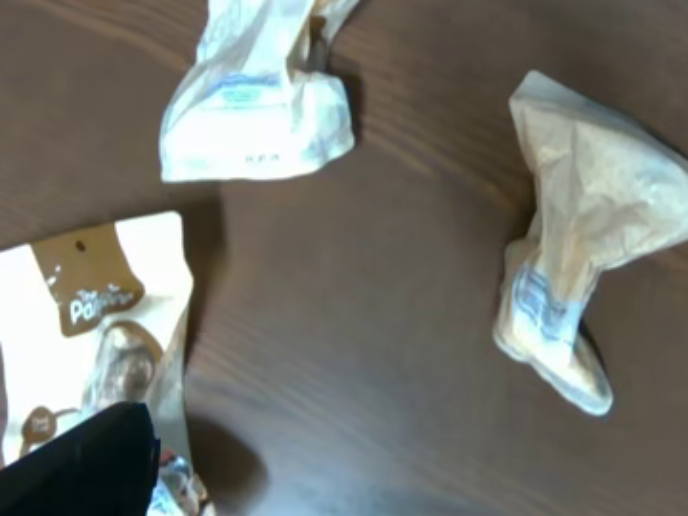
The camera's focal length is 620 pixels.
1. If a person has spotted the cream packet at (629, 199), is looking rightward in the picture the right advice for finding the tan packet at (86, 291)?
No.
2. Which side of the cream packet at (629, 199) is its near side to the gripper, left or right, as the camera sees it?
Left.
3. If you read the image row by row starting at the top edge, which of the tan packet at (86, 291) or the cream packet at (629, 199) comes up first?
The cream packet.
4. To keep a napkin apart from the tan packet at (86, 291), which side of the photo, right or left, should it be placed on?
Right.
